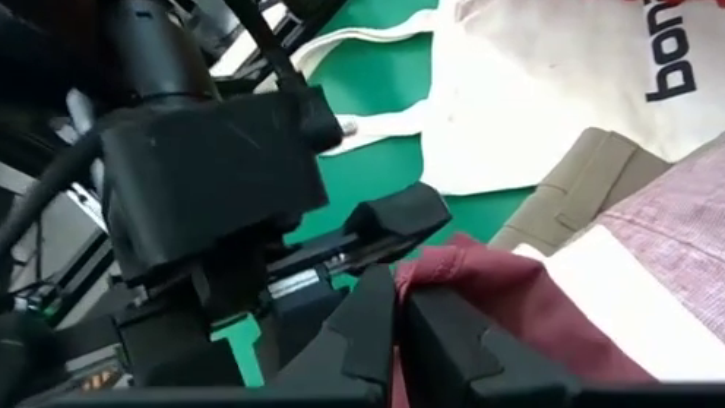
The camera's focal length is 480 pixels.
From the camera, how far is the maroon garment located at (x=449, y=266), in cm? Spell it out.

nine centimetres

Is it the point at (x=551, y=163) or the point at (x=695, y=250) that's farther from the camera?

the point at (x=551, y=163)

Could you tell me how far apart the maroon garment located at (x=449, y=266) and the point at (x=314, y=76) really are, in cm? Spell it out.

fifty centimetres

